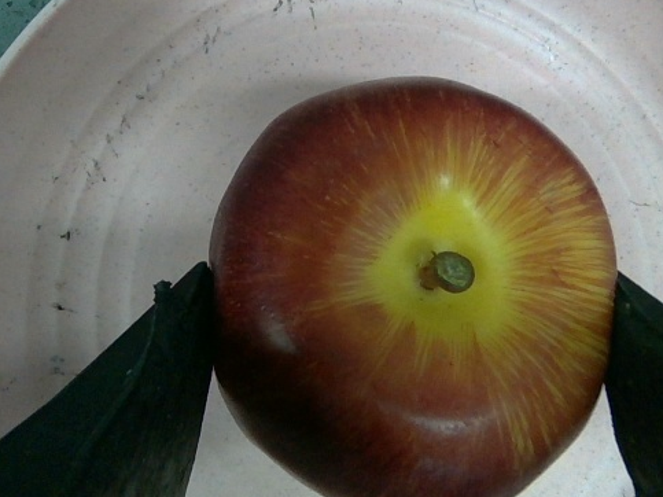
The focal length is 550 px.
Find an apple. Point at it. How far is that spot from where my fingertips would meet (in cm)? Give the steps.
Where the fingertips would meet: at (405, 286), depth ~ 10.2 cm
Apple: at (412, 247), depth ~ 8.4 cm
Ahead = object depth - fingertip depth = 8.4 - 10.2 = -1.8 cm
Right of the fingertips ~ -0.1 cm
Down from the fingertips ~ -0.9 cm
Straight-line distance = sqrt(ahead**2 + right**2 + down**2) = sqrt((-1.8)**2 + (-0.1)**2 + (-0.9)**2) = 2.0 cm
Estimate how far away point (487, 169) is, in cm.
8.7
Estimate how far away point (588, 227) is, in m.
0.090
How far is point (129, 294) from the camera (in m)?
0.139
